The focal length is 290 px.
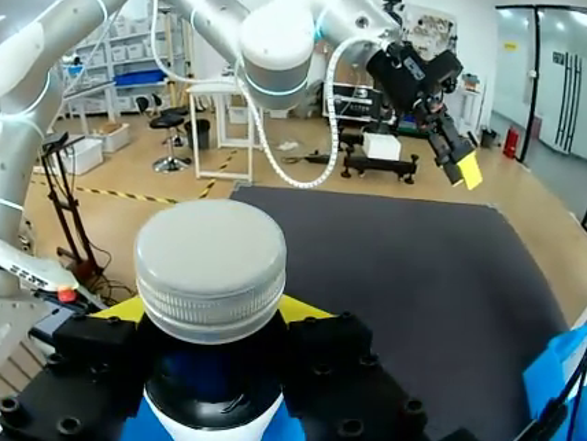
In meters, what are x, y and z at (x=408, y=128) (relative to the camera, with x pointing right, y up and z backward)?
(1.581, 1.153, -3.537)

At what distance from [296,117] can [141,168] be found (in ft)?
7.509

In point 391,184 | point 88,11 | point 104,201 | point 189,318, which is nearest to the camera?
point 189,318

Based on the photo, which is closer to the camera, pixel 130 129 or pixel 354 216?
pixel 354 216

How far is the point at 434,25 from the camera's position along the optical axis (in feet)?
10.740

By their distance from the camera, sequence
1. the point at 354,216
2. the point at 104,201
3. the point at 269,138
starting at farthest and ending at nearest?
the point at 269,138
the point at 104,201
the point at 354,216

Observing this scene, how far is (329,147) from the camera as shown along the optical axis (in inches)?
115.72

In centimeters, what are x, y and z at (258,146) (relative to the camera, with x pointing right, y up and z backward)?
(-34.1, 74.3, -283.9)

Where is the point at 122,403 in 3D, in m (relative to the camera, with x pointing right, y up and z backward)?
(-0.042, -0.052, -0.058)

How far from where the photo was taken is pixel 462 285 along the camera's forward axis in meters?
0.419

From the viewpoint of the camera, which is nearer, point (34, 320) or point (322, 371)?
point (322, 371)

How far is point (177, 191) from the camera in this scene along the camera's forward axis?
6.612 feet

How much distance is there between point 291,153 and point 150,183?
4.478 ft

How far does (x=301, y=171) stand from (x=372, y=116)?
0.828 meters

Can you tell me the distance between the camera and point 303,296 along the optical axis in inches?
15.32

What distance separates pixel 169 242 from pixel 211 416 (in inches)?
2.49

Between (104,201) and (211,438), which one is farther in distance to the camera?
(104,201)

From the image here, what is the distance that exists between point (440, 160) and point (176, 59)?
413.5cm

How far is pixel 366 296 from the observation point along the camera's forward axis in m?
0.399

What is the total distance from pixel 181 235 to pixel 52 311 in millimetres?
938

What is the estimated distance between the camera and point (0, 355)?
0.747ft

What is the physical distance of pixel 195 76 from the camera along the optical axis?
369.3 centimetres

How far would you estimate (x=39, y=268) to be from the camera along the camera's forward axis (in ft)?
0.969
